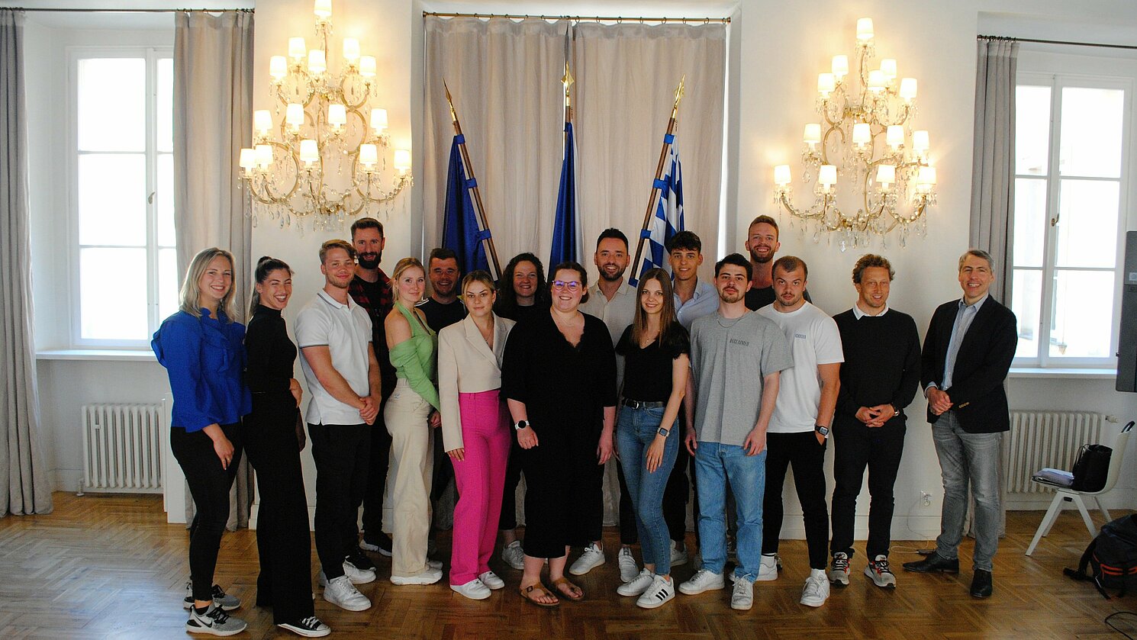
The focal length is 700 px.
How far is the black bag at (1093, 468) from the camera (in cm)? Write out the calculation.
Edges: (1095, 444), (1087, 492)
Actual size ≈ 26.8 cm
Apparent size = sqrt((1095 - 1087)^2 + (492 - 444)^2) = 49 px
Depth = focal length * actual size / apparent size = 700 * 26.8 / 49 = 382.9 cm
